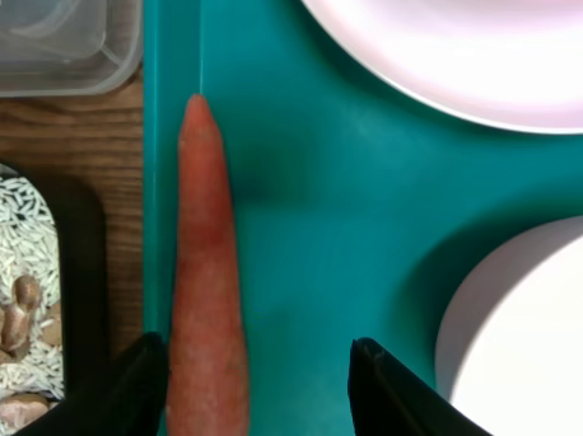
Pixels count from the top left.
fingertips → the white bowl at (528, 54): 12.5 centimeters
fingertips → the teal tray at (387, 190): 7.9 centimeters
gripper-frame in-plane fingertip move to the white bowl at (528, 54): 8.6 centimeters to the right and 5.9 centimeters up
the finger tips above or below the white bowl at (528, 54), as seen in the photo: below
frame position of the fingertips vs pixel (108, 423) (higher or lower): higher
